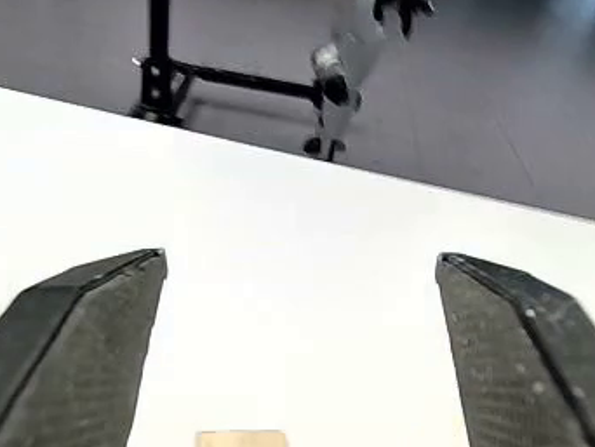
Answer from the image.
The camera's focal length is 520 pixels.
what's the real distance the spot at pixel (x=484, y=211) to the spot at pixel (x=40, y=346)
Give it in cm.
Straight line: 36.2 centimetres.
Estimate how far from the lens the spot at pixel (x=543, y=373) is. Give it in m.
It's roughly 0.059 metres from the lens.
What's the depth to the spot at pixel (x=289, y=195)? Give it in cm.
34.6 centimetres, roughly.
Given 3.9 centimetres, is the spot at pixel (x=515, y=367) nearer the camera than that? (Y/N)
N
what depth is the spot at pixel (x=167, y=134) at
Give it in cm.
I'd say 37.4 centimetres.
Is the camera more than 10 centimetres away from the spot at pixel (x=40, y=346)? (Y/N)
N
